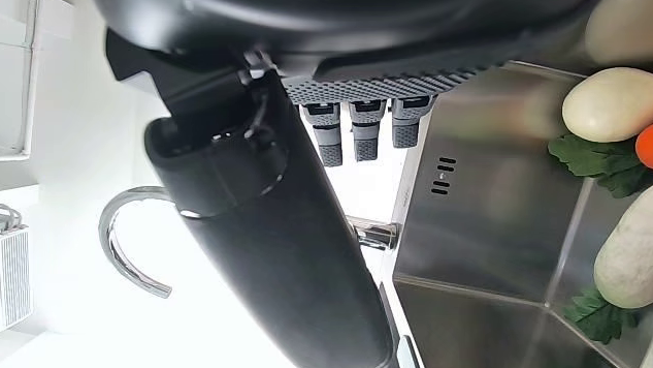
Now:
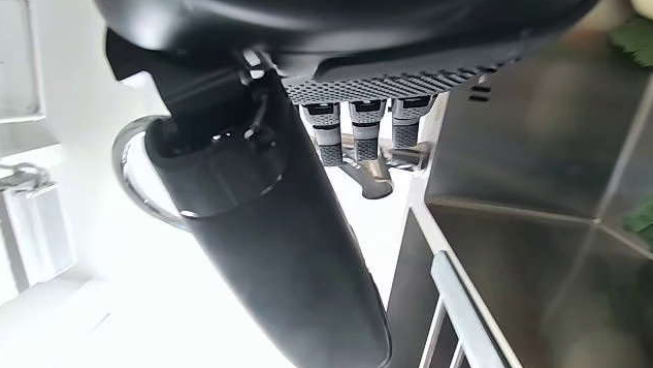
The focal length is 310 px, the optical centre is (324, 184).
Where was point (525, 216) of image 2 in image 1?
[484, 297]
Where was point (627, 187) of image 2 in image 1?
[574, 274]
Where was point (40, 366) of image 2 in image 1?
out of view
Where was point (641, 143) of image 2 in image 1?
[582, 234]
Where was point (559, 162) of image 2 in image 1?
[511, 248]
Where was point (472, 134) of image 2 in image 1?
[434, 218]
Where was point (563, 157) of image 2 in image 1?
[515, 243]
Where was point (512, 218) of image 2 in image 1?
[472, 298]
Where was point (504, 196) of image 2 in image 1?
[465, 277]
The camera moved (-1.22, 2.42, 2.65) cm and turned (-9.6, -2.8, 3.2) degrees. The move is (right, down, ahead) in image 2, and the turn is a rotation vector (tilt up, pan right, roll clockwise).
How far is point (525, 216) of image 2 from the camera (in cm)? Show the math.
In image 1: (484, 297)
Lens distortion: small
With the camera's turn undone = (484, 297) rotated by (9.6, 2.8, -3.2) degrees = (501, 234)
Disparity in x = 501 - 525 = -24 px
Pixels from centre = 501 - 324 = 177 px
Depth = (focal length × move right - pixels from centre × move ahead) / disparity = (310 × (-1.22) - 177 × 2.65) / (-24) = (-378.2 - 469.05) / (-24) = -847.25 / (-24) = 35.3 cm
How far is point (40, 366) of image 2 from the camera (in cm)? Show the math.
In image 1: out of view, so can't triangulate
Depth by eye ≈ 146.8 cm
